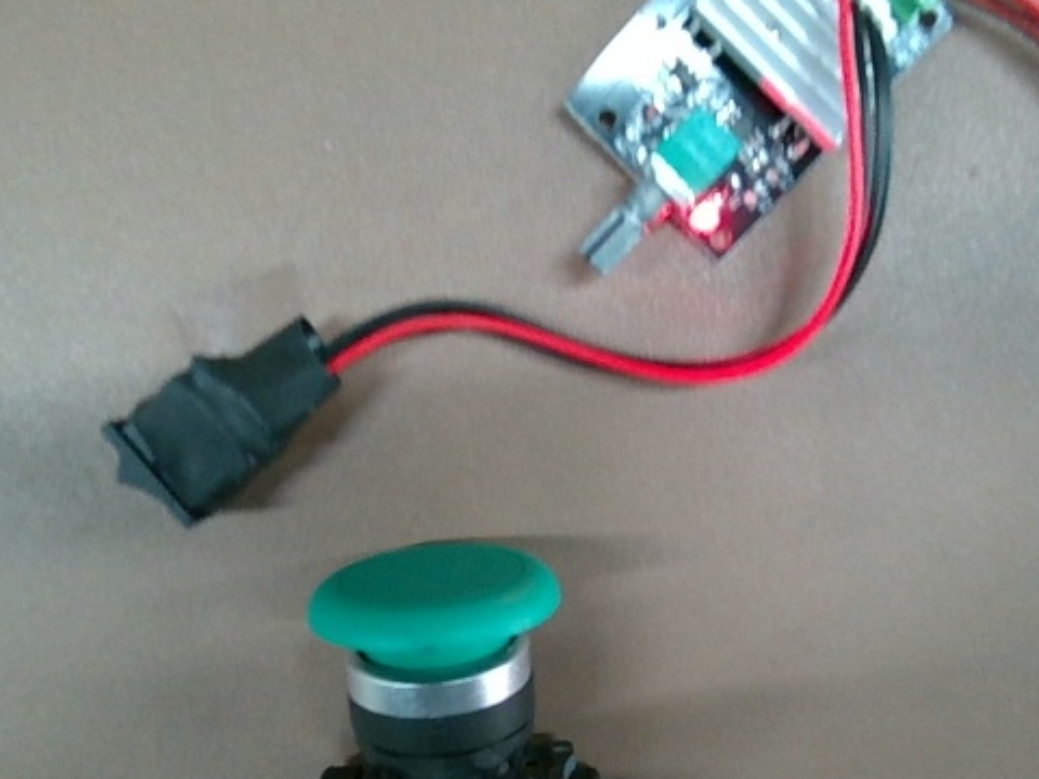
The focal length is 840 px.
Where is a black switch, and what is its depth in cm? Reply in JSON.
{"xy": [230, 425], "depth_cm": 13.4}
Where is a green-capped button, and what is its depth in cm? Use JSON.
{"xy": [438, 606], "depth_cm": 12.2}
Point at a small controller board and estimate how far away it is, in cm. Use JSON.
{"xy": [726, 100], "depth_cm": 12.5}
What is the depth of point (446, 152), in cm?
13.5
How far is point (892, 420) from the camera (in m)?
0.14
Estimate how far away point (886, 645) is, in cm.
14.8
